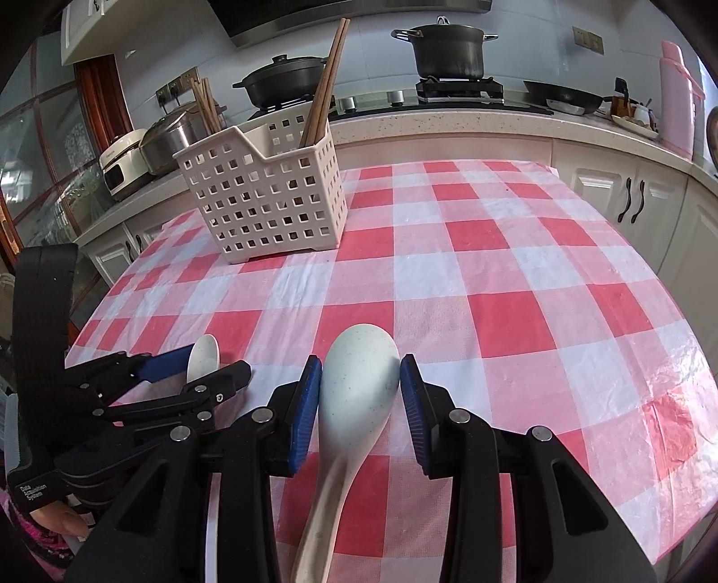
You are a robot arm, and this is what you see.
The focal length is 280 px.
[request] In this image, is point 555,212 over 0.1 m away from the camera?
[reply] Yes.
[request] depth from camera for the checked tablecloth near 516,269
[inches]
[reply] Approx. 8.2 in.
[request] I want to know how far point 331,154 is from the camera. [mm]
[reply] Approx. 257 mm.
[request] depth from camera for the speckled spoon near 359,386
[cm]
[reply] Approx. 10.5 cm.
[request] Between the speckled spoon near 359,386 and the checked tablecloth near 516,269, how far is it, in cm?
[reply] Approx. 17.9 cm.
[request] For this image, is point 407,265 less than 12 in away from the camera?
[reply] Yes.
